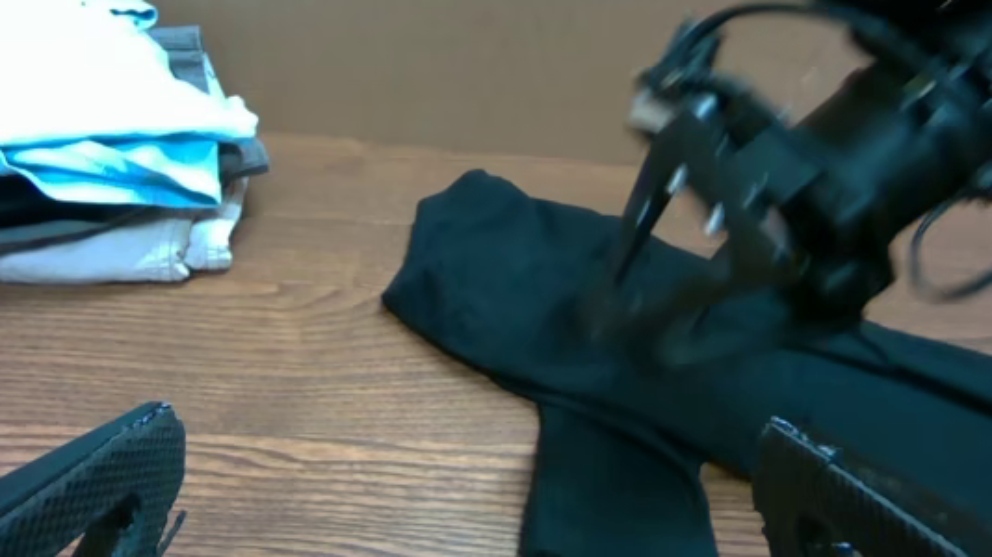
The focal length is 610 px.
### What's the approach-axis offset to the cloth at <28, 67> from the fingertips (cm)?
26.4 cm

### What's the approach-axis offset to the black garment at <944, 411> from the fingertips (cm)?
20.3 cm

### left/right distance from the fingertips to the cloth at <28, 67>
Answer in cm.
Left 24.8 cm

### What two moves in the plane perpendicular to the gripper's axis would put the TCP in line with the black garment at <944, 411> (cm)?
Right 28.3 cm, down 18.7 cm

